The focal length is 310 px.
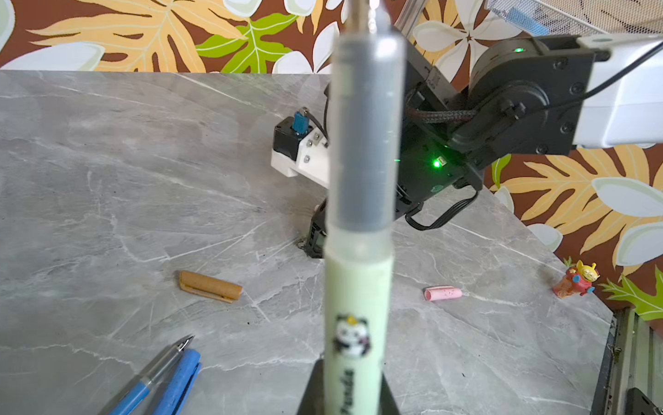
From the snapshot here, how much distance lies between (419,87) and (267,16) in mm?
427

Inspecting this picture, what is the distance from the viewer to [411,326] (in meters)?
0.366

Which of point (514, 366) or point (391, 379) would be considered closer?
point (391, 379)

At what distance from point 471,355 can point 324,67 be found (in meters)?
0.599

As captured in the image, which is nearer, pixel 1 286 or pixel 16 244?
pixel 1 286

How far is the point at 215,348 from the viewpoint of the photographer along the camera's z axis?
276mm

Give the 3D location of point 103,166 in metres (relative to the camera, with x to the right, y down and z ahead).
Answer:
(-0.246, -0.042, 0.347)

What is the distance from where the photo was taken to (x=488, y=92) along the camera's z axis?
0.193m

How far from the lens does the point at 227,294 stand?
0.300m

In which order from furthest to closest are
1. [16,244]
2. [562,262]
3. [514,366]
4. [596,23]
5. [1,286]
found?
[562,262]
[596,23]
[514,366]
[16,244]
[1,286]

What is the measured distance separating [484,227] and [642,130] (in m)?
0.406

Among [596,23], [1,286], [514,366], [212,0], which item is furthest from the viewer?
[596,23]

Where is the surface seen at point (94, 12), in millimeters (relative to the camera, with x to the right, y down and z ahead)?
(-291, -225, 394)

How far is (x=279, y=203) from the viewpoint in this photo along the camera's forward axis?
40.8 cm

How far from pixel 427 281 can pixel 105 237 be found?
1.217ft

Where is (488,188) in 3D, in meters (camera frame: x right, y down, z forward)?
(0.375, -0.042, 0.721)

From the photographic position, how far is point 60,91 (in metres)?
0.388

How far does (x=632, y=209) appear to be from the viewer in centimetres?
53.6

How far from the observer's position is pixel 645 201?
52.0 cm

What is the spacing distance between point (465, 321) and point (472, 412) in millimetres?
101

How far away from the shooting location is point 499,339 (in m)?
0.406

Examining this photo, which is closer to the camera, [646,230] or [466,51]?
[646,230]

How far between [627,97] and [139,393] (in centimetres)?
36.4
